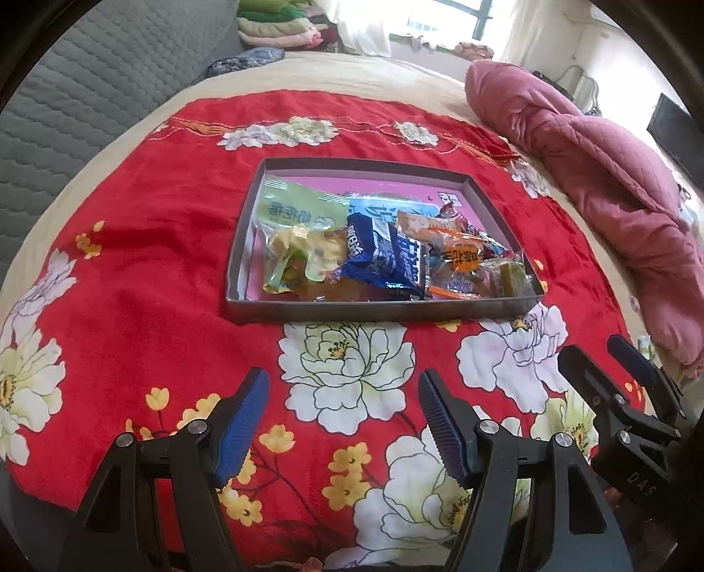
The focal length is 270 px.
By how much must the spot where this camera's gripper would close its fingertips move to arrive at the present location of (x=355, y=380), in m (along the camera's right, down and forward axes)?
(0.007, 0.024, 0.066)

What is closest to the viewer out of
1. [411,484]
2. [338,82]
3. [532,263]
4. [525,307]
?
[411,484]

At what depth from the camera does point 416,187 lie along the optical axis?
1.155 ft

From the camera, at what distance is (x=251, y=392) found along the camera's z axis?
0.096 meters

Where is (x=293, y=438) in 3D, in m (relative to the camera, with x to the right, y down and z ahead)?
(-0.035, 0.091, 0.162)

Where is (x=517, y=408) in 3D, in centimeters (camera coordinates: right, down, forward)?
(14.8, 9.3, 18.8)

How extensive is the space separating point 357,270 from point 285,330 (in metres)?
0.071

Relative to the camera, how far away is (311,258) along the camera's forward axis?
0.203 metres

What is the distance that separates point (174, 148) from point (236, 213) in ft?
0.832

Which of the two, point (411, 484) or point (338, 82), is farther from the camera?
point (338, 82)

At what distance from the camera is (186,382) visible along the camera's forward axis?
0.165 metres

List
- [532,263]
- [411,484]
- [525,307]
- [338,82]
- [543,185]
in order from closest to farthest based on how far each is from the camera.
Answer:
[411,484] < [525,307] < [532,263] < [543,185] < [338,82]

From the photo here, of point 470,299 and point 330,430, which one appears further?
point 470,299

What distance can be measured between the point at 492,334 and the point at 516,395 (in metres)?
0.063

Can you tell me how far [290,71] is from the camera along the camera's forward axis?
0.726 m

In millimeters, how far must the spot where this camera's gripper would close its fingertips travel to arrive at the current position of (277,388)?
76

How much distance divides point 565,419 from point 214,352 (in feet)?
1.034

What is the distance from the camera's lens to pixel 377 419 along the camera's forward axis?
181 mm

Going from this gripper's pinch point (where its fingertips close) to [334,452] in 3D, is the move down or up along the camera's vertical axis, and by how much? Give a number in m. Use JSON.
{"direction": "down", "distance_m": 0.065}

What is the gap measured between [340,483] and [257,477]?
5.3 centimetres

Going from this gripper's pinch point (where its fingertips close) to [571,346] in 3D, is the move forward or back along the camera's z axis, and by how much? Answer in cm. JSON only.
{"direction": "back", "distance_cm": 2.2}

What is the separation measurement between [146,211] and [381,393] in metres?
0.310

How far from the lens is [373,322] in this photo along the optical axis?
0.715 ft

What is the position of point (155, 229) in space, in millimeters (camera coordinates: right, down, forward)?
(-205, -77, 232)

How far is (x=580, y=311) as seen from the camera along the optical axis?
0.845 ft

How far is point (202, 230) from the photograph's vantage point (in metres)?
0.250

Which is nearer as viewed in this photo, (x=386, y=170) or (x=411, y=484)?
(x=411, y=484)
